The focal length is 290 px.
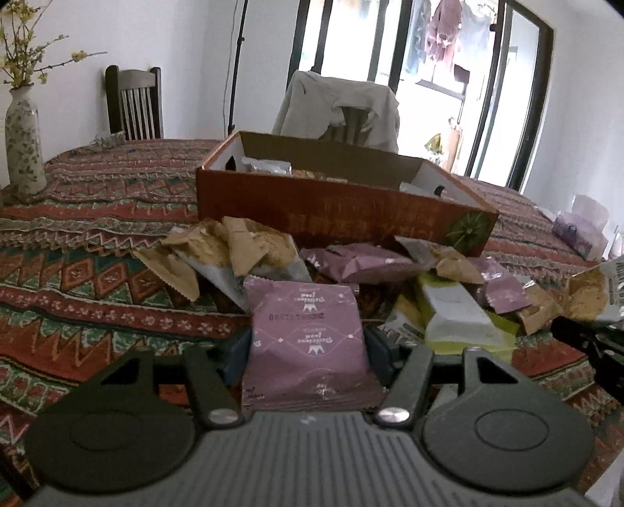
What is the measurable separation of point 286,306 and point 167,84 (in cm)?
146.0

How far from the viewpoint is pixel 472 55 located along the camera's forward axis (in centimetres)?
224.1

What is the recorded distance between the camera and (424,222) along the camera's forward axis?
29.2 centimetres

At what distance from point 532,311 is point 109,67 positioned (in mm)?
1088

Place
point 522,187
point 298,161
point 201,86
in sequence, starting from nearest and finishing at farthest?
point 298,161 < point 201,86 < point 522,187

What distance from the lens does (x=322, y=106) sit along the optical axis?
1.145 m

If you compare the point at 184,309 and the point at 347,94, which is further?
the point at 347,94

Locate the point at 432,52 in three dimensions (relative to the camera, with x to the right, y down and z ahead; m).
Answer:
(1.425, -2.417, 2.556)

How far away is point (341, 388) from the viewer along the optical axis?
4.78 inches

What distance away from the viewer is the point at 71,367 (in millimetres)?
132

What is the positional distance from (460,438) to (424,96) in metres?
4.138

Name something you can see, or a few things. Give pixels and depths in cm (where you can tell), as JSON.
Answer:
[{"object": "open red cardboard box", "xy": [351, 211], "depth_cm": 27.8}, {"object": "flowered vase", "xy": [23, 144]}, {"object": "purple snack packet", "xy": [305, 324], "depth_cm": 14.3}]

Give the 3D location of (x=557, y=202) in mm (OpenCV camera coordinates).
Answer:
(2481, -579, 2108)

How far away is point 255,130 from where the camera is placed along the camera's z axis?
1819 millimetres

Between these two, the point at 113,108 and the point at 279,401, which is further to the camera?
the point at 113,108

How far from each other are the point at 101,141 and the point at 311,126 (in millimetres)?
872

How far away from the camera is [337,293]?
16.8 cm

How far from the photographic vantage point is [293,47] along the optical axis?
5.290 feet
